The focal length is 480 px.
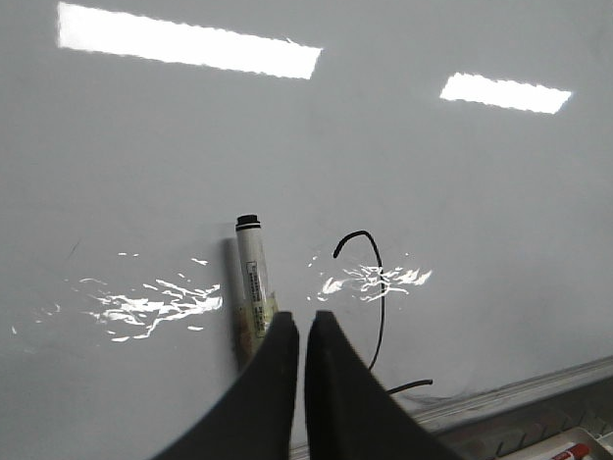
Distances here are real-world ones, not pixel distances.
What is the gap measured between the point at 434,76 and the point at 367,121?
0.095m

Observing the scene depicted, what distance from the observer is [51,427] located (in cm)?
24.6

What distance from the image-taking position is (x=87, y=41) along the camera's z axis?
28.6cm

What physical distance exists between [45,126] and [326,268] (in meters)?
0.195

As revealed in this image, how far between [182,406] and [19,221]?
0.133 m

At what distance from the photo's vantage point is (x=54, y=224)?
260 millimetres

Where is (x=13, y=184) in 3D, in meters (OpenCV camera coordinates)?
(-0.153, -0.024, 0.254)

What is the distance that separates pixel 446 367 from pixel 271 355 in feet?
1.073

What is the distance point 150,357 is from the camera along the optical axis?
10.81 inches

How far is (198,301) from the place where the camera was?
0.960 feet

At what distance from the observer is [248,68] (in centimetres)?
33.7

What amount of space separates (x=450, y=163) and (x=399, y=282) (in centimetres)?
12.4

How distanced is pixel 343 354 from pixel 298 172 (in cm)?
26.0

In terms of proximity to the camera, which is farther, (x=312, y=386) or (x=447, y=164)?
(x=447, y=164)

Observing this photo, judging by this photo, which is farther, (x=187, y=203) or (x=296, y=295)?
(x=296, y=295)

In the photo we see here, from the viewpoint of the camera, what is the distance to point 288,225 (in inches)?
13.11

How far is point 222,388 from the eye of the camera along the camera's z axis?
0.292 m

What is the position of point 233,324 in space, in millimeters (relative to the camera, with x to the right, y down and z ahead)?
(-45, 58, 302)

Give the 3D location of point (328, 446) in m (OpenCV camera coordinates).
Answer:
(0.003, 0.032, 0.075)

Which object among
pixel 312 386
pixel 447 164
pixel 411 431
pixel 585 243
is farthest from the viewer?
pixel 585 243

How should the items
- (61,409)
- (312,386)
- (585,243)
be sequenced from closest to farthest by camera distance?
(312,386) → (61,409) → (585,243)

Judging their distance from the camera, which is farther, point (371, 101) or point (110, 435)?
point (371, 101)

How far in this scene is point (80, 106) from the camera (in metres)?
0.277
